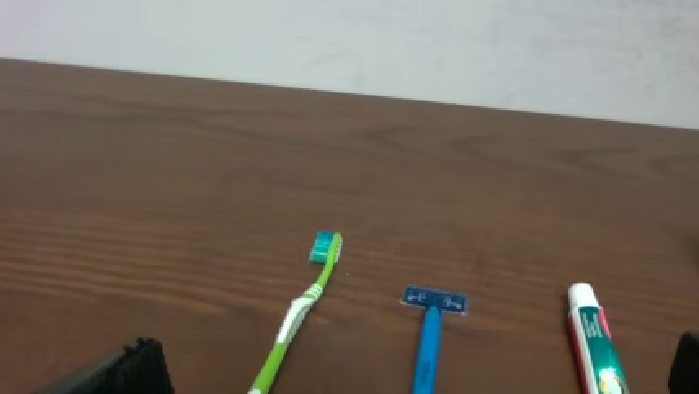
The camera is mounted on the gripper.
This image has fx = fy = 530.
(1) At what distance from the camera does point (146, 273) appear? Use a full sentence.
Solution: Relative to the camera, point (146, 273) sits at a depth of 35.7 cm.
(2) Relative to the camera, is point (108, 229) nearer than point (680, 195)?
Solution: Yes.
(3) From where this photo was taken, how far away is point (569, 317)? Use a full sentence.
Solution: The depth at point (569, 317) is 33.1 cm.
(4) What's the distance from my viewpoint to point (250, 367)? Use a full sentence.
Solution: The range from the camera to point (250, 367) is 29.9 cm.
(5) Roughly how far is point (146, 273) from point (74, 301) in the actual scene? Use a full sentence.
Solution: Measured point to point, point (146, 273) and point (74, 301) are 4.2 cm apart.
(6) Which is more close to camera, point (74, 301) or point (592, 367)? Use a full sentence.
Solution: For point (74, 301) versus point (592, 367), closer to the camera is point (592, 367).
